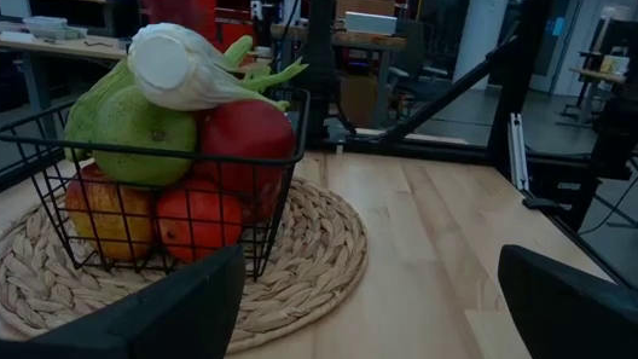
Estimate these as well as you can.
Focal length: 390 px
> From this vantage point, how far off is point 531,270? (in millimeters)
About 87 millimeters.
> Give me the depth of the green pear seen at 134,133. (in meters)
0.287 meters.
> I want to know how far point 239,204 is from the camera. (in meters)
I'd say 0.343 meters.
